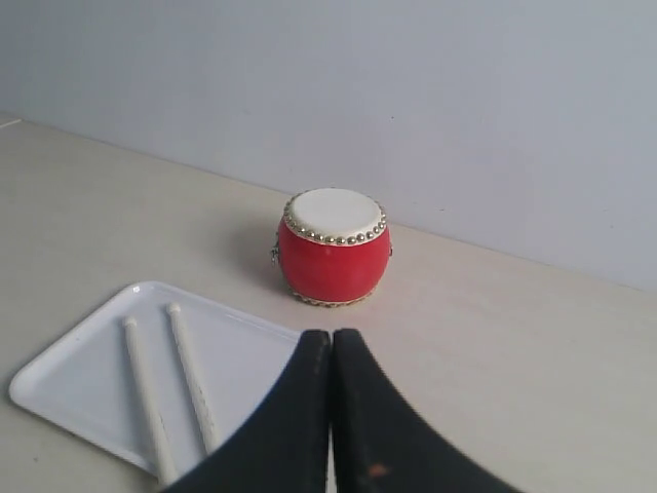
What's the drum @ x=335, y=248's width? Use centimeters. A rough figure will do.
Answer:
13 cm
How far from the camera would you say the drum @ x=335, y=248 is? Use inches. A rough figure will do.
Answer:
Somewhere near 21 in.
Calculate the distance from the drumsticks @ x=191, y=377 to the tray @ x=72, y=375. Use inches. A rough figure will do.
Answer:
My estimate is 4 in.
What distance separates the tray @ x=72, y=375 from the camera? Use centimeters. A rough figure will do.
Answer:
I'd estimate 49 cm.
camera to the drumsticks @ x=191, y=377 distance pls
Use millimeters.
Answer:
The camera is 489 mm from the drumsticks @ x=191, y=377.
